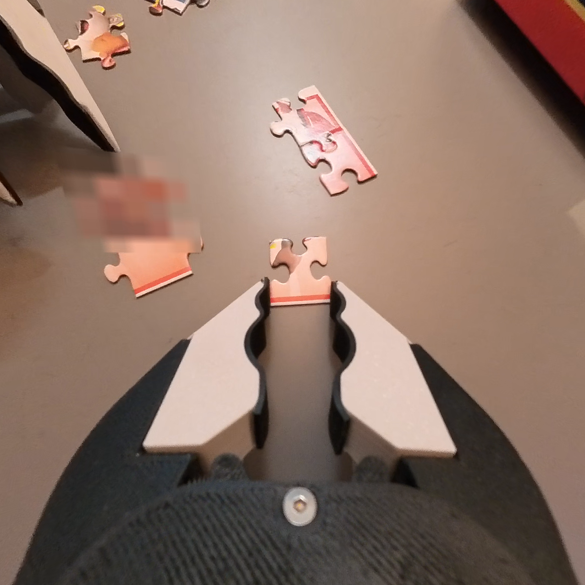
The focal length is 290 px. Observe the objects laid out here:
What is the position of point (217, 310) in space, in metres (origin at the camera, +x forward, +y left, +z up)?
(0.154, 0.040, -0.010)

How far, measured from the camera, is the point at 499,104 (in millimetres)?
195

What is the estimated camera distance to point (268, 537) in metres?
0.04

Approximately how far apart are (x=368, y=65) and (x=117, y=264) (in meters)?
0.21

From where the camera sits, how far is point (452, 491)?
0.172 feet

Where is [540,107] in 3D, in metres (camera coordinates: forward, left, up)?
(0.193, -0.166, 0.123)

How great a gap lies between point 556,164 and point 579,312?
9.6 centimetres

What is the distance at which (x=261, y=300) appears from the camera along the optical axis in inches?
4.67

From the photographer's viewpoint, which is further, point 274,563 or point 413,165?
point 413,165

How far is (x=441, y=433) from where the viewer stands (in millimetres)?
63

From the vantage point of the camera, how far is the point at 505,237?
0.17 metres

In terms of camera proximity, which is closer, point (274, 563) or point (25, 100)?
point (274, 563)

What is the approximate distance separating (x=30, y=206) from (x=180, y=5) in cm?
18.1

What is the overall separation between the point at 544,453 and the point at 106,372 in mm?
217

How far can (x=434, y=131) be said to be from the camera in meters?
0.19

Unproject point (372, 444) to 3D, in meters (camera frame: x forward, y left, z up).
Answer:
(0.064, -0.019, -0.036)

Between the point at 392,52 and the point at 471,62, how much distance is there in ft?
0.18

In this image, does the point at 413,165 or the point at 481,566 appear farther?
the point at 413,165

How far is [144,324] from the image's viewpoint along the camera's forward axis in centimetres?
15.2

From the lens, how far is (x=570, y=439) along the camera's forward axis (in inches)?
5.11

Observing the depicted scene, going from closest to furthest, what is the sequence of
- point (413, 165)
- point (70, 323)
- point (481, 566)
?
point (481, 566) < point (70, 323) < point (413, 165)

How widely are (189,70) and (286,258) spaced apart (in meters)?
0.15

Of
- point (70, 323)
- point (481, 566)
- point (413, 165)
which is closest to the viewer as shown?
point (481, 566)
